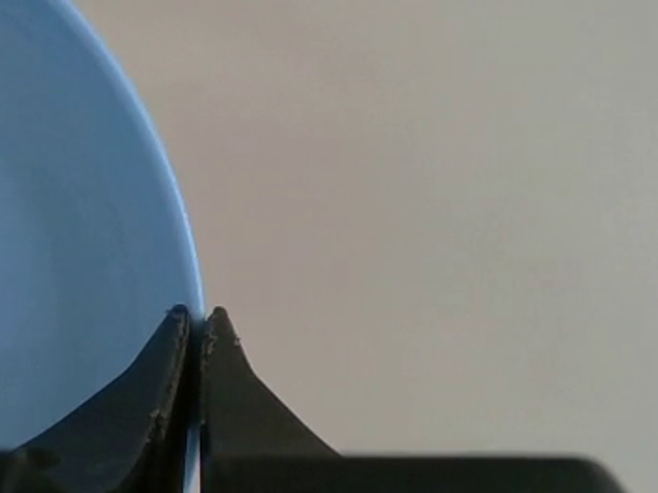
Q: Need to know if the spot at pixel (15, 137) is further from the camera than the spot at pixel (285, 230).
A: no
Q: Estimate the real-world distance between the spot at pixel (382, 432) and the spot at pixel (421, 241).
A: approx. 4.5 inches
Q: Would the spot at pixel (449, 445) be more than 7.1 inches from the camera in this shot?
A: yes
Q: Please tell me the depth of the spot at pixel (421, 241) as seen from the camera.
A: approx. 16.6 inches
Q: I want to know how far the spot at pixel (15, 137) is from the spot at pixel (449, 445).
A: approx. 12.8 inches
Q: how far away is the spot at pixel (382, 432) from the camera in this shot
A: approx. 17.2 inches
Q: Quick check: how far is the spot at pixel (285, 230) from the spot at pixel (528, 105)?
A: approx. 5.9 inches
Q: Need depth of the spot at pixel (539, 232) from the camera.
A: approx. 16.1 inches
